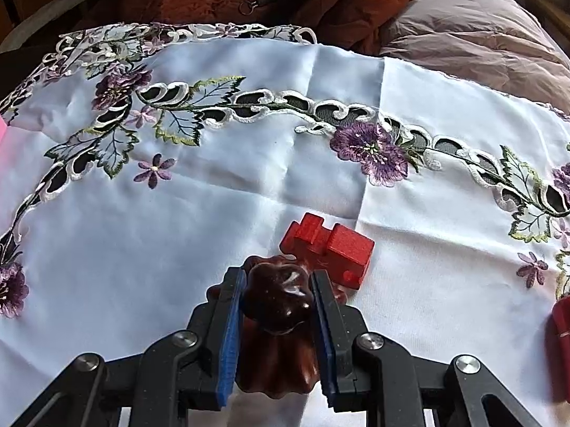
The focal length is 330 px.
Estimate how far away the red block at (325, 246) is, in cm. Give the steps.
True size ≈ 4.2 cm
Opposite edges: (288, 228), (367, 268)
Apparent size = √((367 - 288)² + (268 - 228)²) = 89 px
Depth = focal length × true size / apparent size = 330 × 4.2 / 89 = 15.6 cm
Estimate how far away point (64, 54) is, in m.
0.307
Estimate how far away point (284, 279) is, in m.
0.104
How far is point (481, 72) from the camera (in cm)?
34.1
